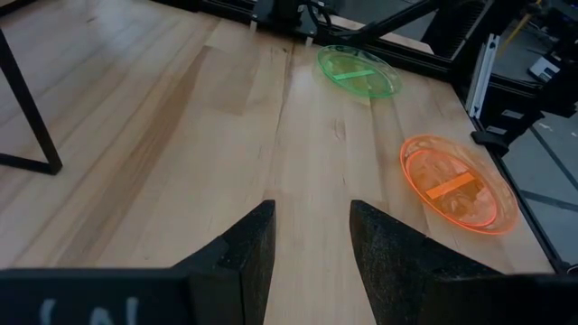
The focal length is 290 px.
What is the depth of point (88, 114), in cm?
31.0
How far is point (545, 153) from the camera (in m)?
2.31
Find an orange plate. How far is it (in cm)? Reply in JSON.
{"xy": [462, 188], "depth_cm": 37.9}
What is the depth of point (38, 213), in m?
0.23
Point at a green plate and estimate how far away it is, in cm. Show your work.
Location: (354, 68)
Endpoints: (319, 52), (399, 92)
Size in pixels = √((399 − 319)² + (92 − 52)²) = 89 px
Real size ≈ 16.1 cm
Depth = focal length × real size ÷ size in pixels = 290 × 16.1 ÷ 89 = 52.5 cm
